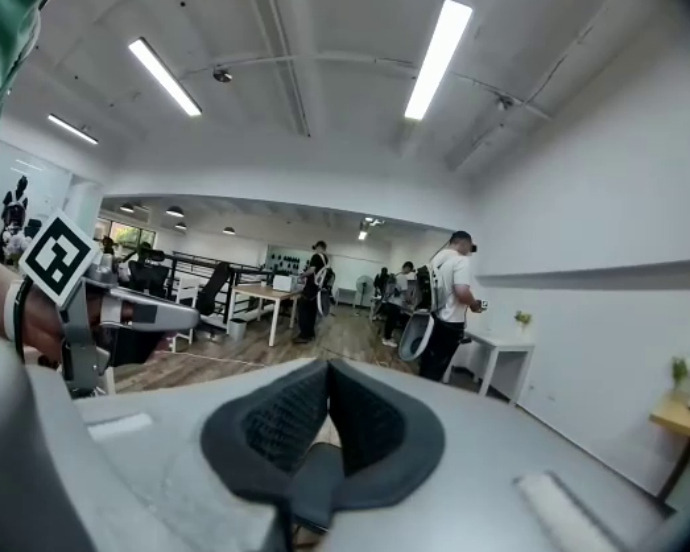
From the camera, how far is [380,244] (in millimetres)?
6136

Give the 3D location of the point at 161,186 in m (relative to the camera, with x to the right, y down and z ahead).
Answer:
(-3.616, -1.713, 2.760)

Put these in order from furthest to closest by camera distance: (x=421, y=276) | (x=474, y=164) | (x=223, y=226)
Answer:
(x=223, y=226), (x=474, y=164), (x=421, y=276)

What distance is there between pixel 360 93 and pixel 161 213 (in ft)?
20.031

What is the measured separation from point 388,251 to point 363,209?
133.73 inches

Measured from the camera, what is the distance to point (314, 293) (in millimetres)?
3184

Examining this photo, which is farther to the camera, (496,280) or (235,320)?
(235,320)

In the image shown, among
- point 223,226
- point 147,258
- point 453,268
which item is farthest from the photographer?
point 223,226

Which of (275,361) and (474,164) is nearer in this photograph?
(275,361)

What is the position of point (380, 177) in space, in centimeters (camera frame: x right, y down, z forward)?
(59.2, -157.2, 295.3)

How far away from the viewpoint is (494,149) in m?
2.131

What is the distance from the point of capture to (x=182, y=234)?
479.1 centimetres

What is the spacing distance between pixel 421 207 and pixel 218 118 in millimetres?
3943

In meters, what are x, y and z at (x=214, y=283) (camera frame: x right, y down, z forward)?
(-1.989, 0.138, 2.673)

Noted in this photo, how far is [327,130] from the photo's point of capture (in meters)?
2.819

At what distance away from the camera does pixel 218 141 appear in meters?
2.791

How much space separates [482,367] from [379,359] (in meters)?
1.512

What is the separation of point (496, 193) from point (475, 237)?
76.1 centimetres

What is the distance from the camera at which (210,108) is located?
2256 mm

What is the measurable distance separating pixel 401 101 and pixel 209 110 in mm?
3159

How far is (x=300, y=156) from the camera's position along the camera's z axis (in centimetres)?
289.2

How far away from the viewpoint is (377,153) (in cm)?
294.2

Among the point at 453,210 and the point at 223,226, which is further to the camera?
the point at 223,226
